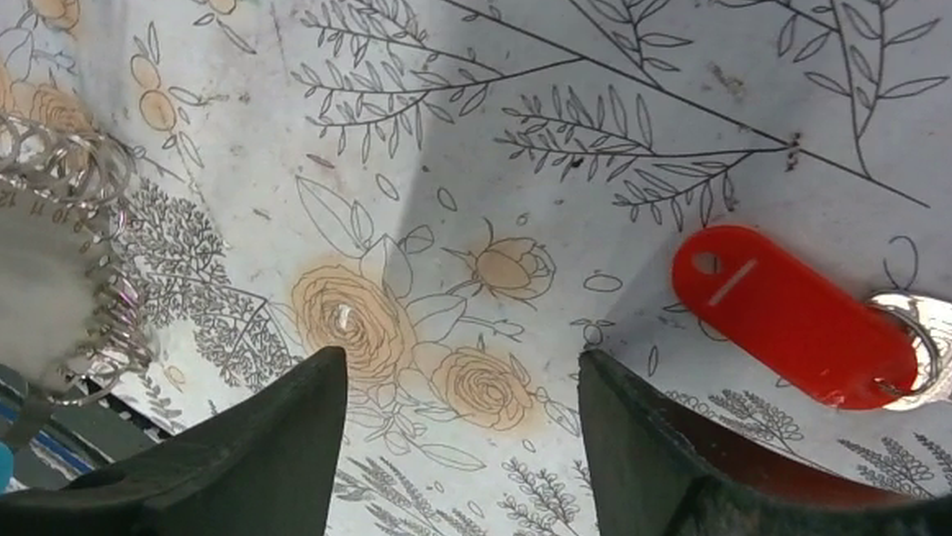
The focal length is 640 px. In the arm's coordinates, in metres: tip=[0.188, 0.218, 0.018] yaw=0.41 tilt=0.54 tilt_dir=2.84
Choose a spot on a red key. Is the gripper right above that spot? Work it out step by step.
Red key: pixel (787, 312)
Going straight down, the gripper lands at: (484, 334)
Gap right in the picture ≈ 0.064 m
Gap up in the picture ≈ 0.024 m
Picture right, in the arm's axes = (cos(yaw), sin(yaw)) = (cos(0.41), sin(0.41)) = (0.917, 0.399)
Picture up, in the arm's axes = (-sin(yaw), cos(yaw)) = (-0.399, 0.917)
Move = gap right · picture right + gap up · picture up = 0.064 · (0.917, 0.399) + 0.024 · (-0.399, 0.917) = (0.049, 0.048) m
Goal = tip + move = (0.188, 0.218) + (0.049, 0.048) = (0.237, 0.266) m
Length of the move = √(0.049² + 0.048²) = 0.069 m
Lined up (within 0.02 m)? 0.069 ≥ 0.02, so no
